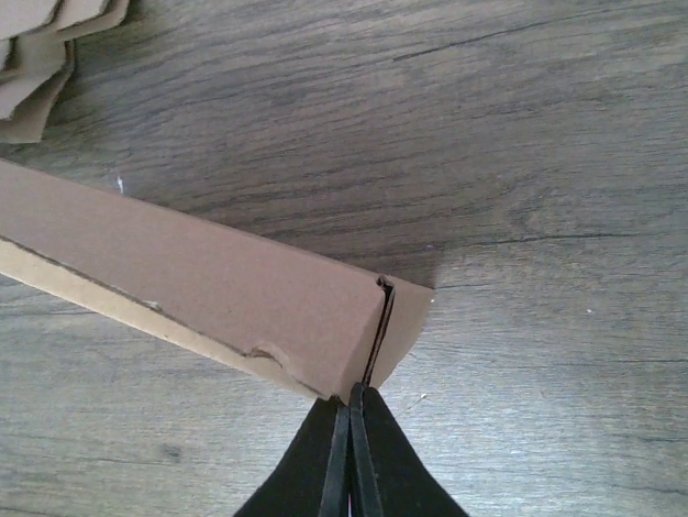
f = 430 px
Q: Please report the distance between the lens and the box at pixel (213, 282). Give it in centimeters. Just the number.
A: 10
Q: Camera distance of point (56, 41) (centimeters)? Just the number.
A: 29
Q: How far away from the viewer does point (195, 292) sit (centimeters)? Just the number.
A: 10
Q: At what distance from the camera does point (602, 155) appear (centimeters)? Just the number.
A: 20
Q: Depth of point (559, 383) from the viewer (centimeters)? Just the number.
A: 20
